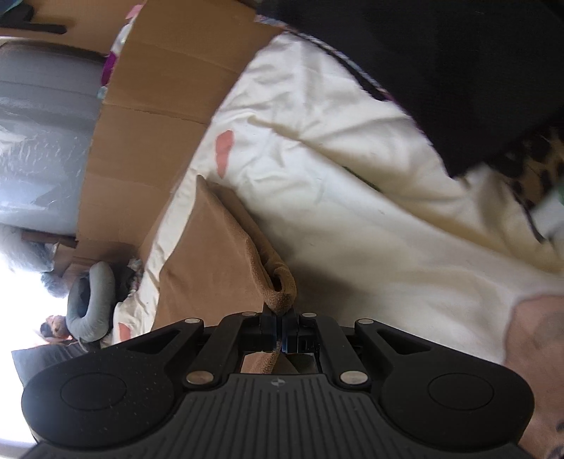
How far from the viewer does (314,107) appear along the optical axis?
23.2 centimetres

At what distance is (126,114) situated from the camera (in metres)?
0.358

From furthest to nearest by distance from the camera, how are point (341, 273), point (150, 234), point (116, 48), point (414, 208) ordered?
point (150, 234)
point (116, 48)
point (341, 273)
point (414, 208)

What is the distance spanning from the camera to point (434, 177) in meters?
0.147

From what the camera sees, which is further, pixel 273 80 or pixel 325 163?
pixel 273 80

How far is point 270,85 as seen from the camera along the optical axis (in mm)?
283

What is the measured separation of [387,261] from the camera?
166 mm

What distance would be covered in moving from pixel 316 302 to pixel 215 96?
0.352 metres

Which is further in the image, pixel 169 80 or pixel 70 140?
pixel 70 140

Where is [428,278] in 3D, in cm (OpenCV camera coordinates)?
(9.1, 2.3, 14.1)

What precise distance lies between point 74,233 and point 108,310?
25.5cm

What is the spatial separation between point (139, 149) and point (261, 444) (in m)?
0.520

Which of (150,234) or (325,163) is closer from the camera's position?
(325,163)

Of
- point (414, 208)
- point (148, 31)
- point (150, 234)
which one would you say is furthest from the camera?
point (150, 234)

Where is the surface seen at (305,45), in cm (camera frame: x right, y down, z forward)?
(3.2, -21.3, 23.7)

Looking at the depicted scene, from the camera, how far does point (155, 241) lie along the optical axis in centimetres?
54.7

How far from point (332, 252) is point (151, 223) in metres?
0.608

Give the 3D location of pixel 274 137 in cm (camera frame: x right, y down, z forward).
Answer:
(-0.3, -10.6, 26.7)

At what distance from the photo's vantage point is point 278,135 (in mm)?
261

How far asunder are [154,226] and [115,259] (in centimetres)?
25.4

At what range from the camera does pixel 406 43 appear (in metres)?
0.098

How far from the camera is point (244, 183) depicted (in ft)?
1.016

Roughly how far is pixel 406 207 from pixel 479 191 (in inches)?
2.05
